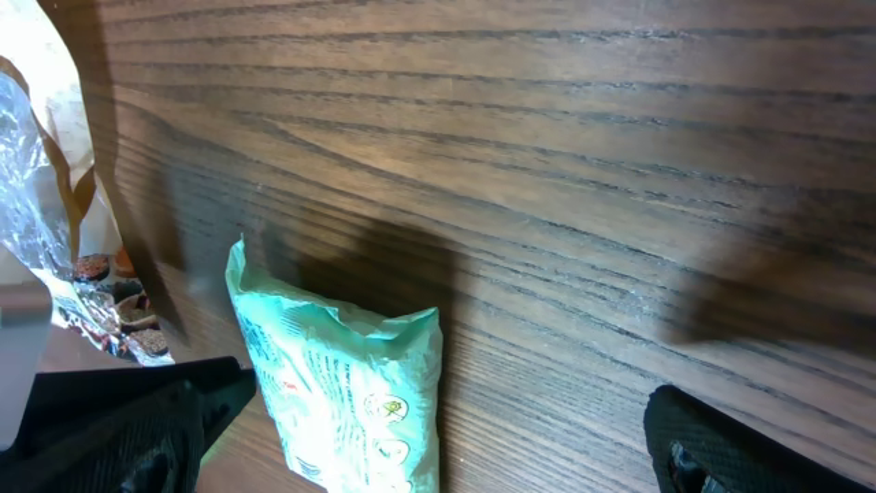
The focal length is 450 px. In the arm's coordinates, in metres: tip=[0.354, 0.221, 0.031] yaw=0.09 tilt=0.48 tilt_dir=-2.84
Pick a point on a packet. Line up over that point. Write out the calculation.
Packet: pixel (359, 392)
Going straight down, the gripper lands at: (496, 307)
Error right in the picture ≈ -0.031 m
Error up in the picture ≈ -0.025 m
Picture right, in the arm's axes = (cos(yaw), sin(yaw)) = (cos(0.09), sin(0.09)) = (0.996, 0.090)
Picture up, in the arm's axes = (-sin(yaw), cos(yaw)) = (-0.090, 0.996)
Move = error right × picture right + error up × picture up = -0.031 × (0.996, 0.090) + (-0.025) × (-0.090, 0.996) = (-0.029, -0.028) m
Target = tip + move = (0.354, 0.221) + (-0.029, -0.028) = (0.325, 0.193) m
Distance to move = √((-0.029)² + (-0.028)²) = 0.040 m
Lined up already (within 0.02 m)? 0.040 ≥ 0.02, so no
